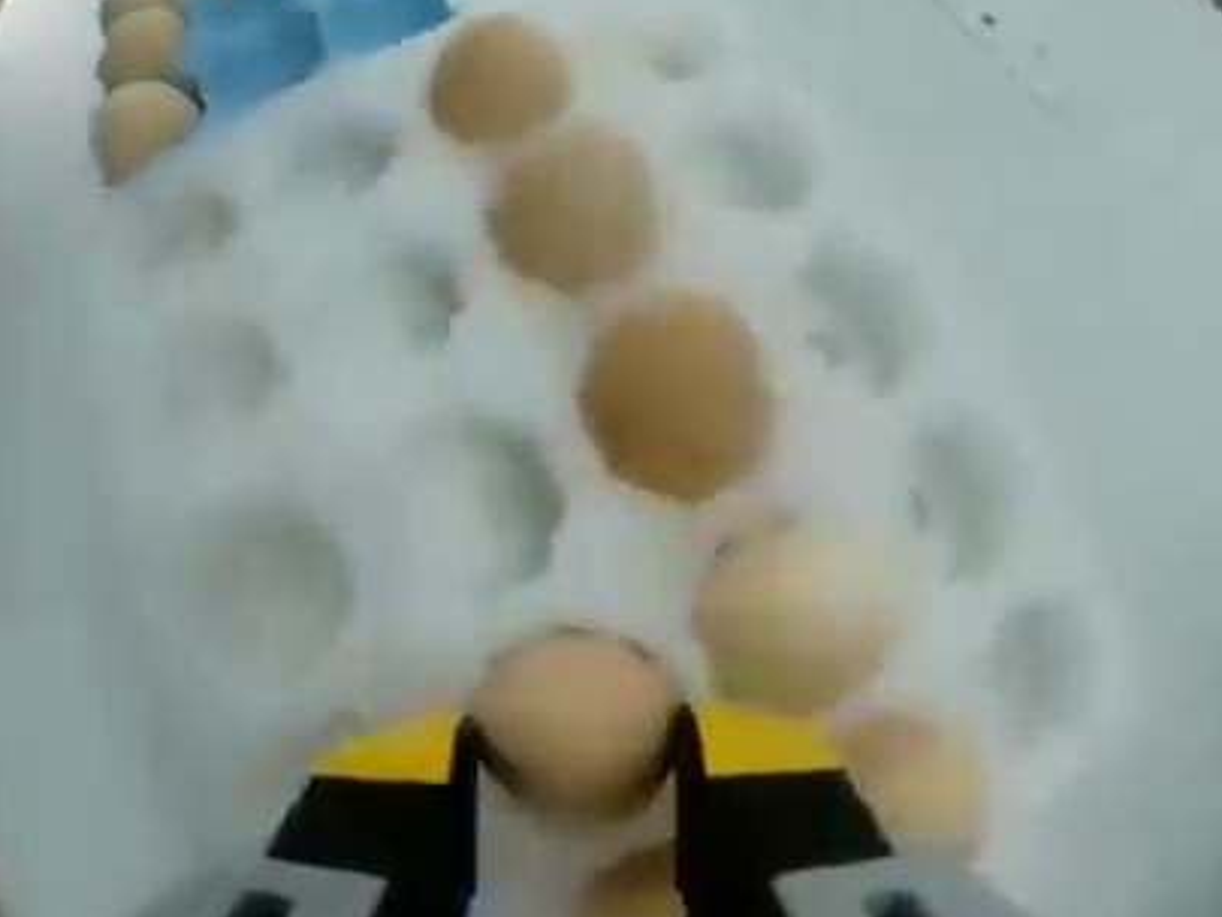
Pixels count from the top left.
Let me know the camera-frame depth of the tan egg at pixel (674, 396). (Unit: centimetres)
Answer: The depth is 12.3cm.
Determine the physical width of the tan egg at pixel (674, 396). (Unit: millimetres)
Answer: Probably around 38mm.
